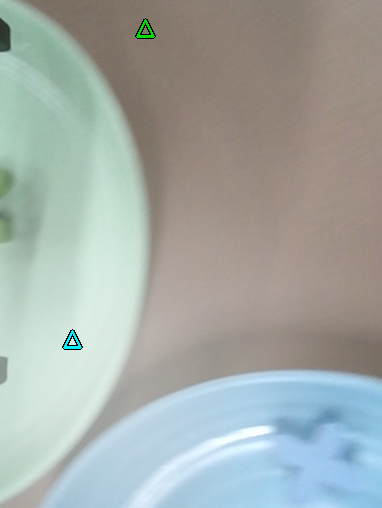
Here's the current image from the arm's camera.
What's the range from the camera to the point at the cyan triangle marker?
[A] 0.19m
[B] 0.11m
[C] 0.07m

[A] 0.19m

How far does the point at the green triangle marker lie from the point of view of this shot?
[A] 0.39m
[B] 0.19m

[B] 0.19m

